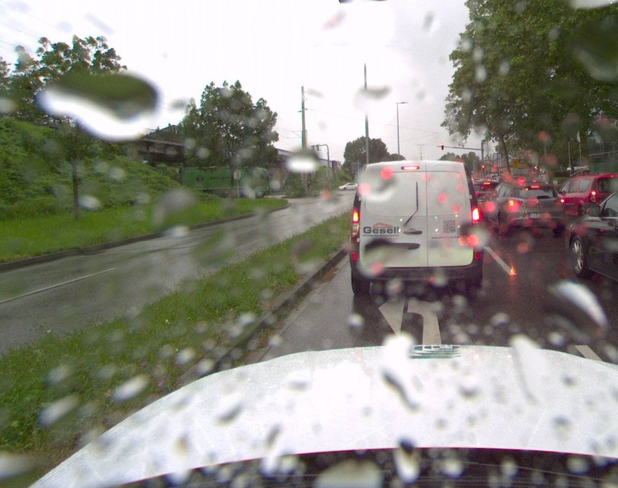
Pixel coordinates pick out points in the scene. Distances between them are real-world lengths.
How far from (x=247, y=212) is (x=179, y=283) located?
19.6 m

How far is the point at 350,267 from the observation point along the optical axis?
5710 millimetres

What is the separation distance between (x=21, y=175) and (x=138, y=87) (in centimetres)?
865

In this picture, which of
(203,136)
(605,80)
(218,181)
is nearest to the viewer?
(605,80)

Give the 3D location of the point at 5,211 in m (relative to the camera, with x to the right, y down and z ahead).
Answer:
(-11.39, -1.49, 20.92)

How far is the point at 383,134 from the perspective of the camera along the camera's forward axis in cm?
544

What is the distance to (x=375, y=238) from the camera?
18.4 ft

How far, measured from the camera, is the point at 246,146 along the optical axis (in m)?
32.9

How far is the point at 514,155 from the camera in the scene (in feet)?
128

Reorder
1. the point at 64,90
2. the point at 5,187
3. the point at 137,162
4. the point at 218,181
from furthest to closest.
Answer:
the point at 218,181, the point at 137,162, the point at 5,187, the point at 64,90

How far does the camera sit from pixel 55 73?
1843cm

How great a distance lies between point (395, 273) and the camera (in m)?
5.51

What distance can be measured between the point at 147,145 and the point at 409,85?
48.5m

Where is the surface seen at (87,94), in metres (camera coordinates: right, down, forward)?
(-8.03, -5.69, 18.77)

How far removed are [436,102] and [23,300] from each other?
697 centimetres

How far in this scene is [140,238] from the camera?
1714cm

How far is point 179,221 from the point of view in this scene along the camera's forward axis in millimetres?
21005

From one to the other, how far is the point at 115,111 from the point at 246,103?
15156 mm

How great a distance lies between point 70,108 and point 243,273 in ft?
53.7

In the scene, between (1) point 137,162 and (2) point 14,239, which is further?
(1) point 137,162

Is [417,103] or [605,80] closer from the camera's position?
[417,103]

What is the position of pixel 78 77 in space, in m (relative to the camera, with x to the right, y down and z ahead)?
(-8.17, -6.14, 18.26)
